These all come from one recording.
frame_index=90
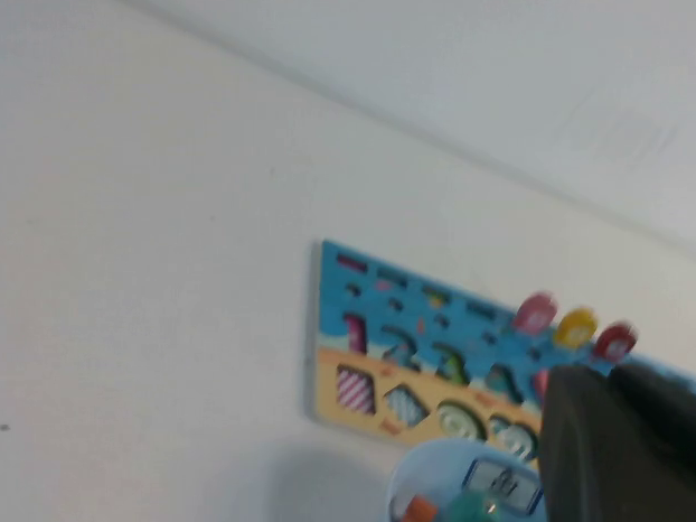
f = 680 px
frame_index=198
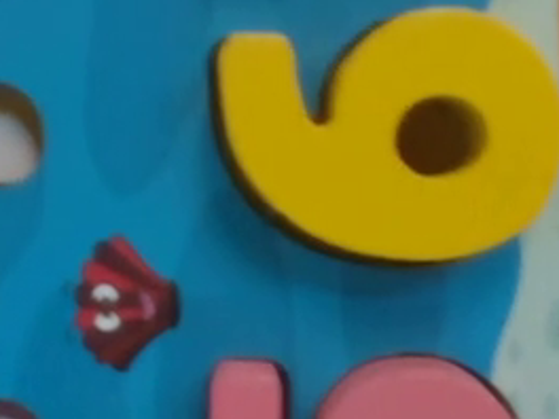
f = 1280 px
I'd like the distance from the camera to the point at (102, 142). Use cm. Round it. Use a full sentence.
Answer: The distance between the lens and the point at (102, 142) is 15 centimetres.
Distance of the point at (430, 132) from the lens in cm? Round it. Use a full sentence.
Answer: The point at (430, 132) lies at roughly 15 centimetres from the camera.
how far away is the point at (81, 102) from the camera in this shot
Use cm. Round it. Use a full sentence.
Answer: The point at (81, 102) lies at roughly 15 centimetres from the camera.
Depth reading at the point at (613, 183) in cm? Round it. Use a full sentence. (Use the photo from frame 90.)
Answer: Relative to the camera, the point at (613, 183) sits at a depth of 79 centimetres.
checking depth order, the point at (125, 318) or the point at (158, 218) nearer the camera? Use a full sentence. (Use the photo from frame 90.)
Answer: The nearer to the camera, of the point at (125, 318) and the point at (158, 218), is the point at (125, 318).
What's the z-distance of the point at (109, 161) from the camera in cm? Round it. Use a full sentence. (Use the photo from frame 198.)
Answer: The point at (109, 161) has a depth from the camera of 15 centimetres.
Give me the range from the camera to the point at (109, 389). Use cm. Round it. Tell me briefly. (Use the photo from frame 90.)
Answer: The point at (109, 389) is at a depth of 33 centimetres.
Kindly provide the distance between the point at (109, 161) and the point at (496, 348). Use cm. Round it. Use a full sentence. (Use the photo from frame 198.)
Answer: distance from the point at (109, 161) to the point at (496, 348) is roughly 5 centimetres
